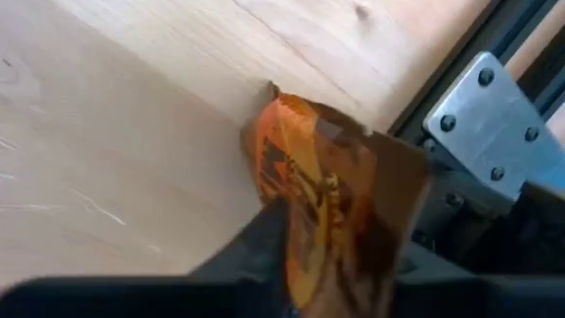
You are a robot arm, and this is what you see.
(1) How far is the spot at pixel x=378, y=39 away from the bracket seen at x=489, y=115? Reply in plain English.
Solution: roughly 7.4 cm
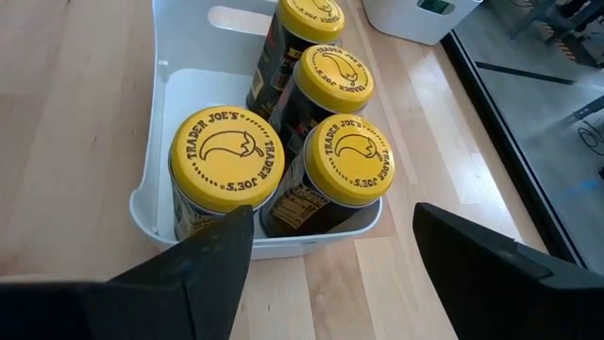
(2) How far is the jars seen at x=329, y=150 away from the spot at pixel x=339, y=53? Reply in plain English.
Solution: roughly 7.5 cm
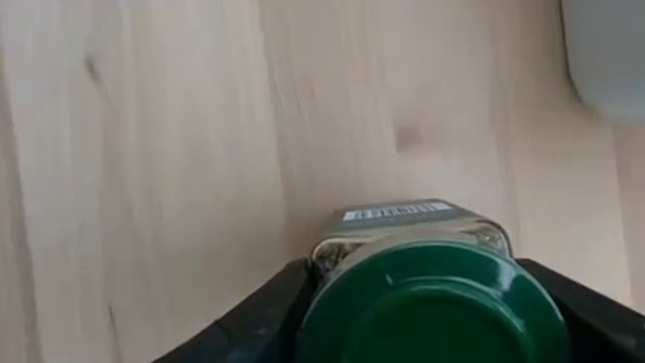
(3) How far is the green-lid jar seen at x=430, y=354 away from the spot at pixel x=423, y=171? Reply in plain English.
Solution: roughly 12.7 cm
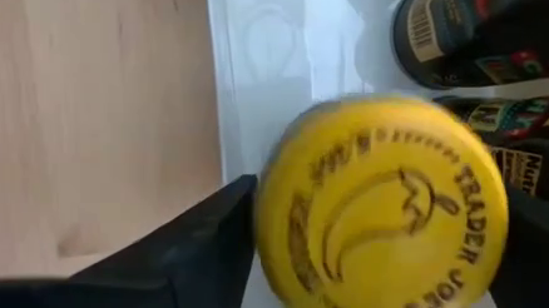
(4) How far is the white tray seen at x=248, y=15 away from the spot at pixel x=90, y=220? Reply in plain English.
Solution: roughly 11.1 cm
